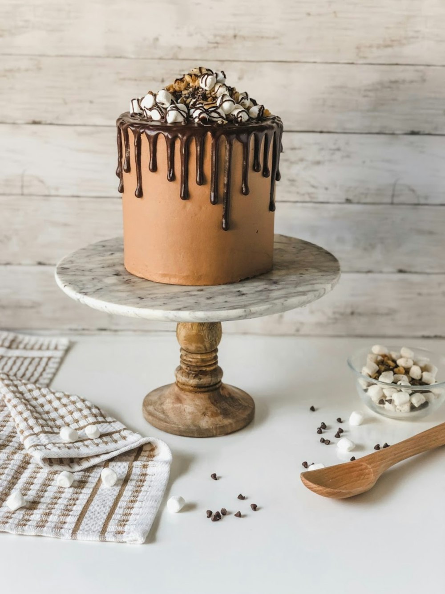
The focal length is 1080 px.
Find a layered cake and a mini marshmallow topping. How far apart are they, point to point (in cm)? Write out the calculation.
Layered cake: at (198, 183), depth ≈ 104.6 cm
Mini marshmallow topping: at (199, 101), depth ≈ 106.1 cm
Difference across the image ≈ 8.2 cm
Depth difference = 106.1 − 104.6 = 1.5 cm
Straight-line distance = √(difference across the image² + depth difference²) = √(8.2² + 1.5²) = 8.3 cm
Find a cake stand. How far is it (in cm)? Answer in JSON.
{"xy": [198, 323], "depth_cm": 113.2}
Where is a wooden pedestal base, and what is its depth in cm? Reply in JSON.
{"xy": [198, 390], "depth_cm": 116.8}
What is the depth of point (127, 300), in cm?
104.0
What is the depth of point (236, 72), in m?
1.31
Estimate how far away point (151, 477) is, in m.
1.06
